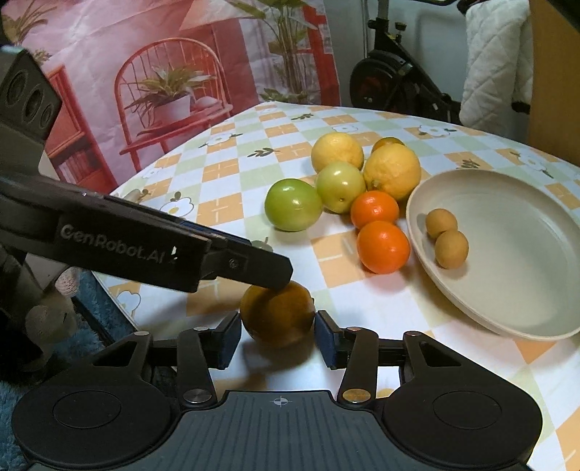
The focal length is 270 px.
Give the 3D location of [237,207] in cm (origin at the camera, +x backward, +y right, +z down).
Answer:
(-29.9, -4.7, -5.3)

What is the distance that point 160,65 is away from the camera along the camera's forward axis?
725 mm

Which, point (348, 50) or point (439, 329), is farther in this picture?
point (348, 50)

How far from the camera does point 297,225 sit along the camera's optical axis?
9.02 inches

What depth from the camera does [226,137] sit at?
0.487m

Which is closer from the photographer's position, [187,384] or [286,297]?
[187,384]

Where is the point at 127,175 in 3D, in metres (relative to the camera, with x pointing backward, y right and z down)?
(-0.914, -0.597, -0.309)

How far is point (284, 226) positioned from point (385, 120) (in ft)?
1.133

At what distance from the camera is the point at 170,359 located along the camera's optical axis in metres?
0.085

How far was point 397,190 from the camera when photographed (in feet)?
0.721

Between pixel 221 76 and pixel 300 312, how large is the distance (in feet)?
3.368

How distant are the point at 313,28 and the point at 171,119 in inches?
27.57

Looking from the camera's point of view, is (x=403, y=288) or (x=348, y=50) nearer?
(x=403, y=288)

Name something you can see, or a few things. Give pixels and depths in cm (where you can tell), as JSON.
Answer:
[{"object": "bench", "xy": [232, 169], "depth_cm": 37.3}, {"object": "dark orange fruit", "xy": [278, 313], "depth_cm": 13.3}, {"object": "beige bowl", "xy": [515, 319]}]

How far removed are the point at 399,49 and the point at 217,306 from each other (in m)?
1.298

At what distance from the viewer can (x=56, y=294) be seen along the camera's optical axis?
0.101 m

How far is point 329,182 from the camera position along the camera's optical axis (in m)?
0.234

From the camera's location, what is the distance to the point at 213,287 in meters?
0.221
